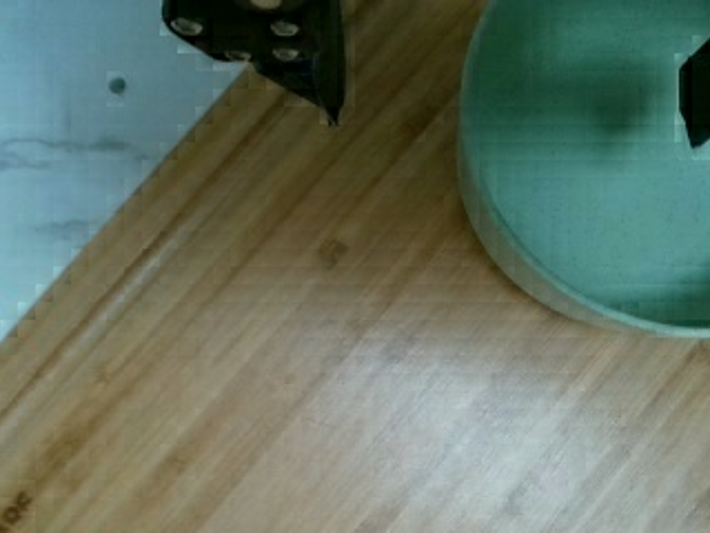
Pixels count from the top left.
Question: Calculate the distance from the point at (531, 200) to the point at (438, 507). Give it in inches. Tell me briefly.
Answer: Taking depth into account, the point at (531, 200) and the point at (438, 507) are 4.0 inches apart.

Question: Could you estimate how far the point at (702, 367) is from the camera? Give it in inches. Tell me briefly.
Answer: From the viewpoint of this photo, the point at (702, 367) is 8.4 inches away.

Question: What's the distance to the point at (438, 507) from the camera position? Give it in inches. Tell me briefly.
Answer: The depth of the point at (438, 507) is 8.3 inches.

